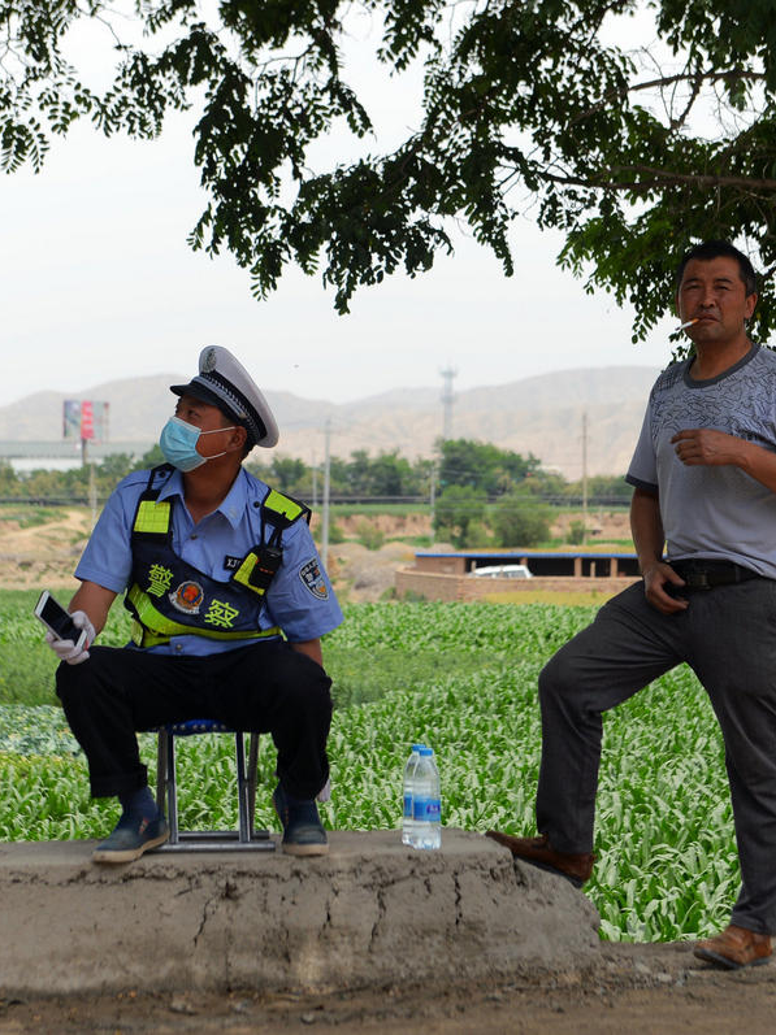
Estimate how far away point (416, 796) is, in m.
4.273
